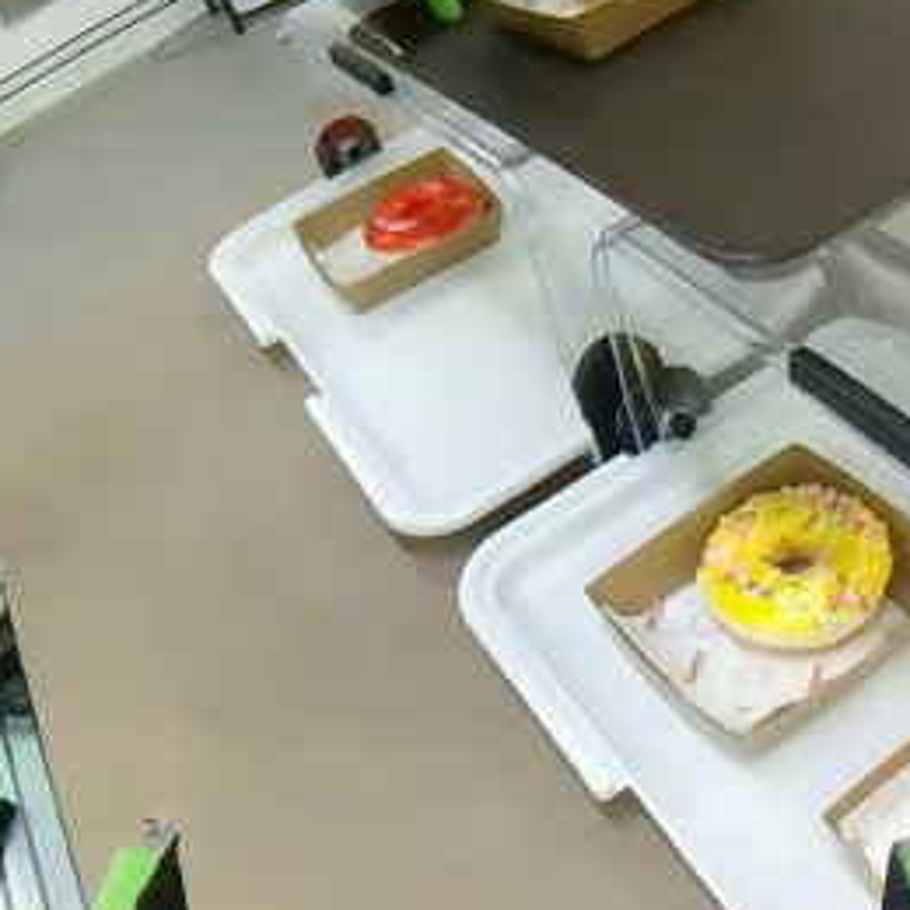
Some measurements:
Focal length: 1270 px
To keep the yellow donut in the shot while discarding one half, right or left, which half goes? Left
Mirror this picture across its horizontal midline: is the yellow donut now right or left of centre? Right
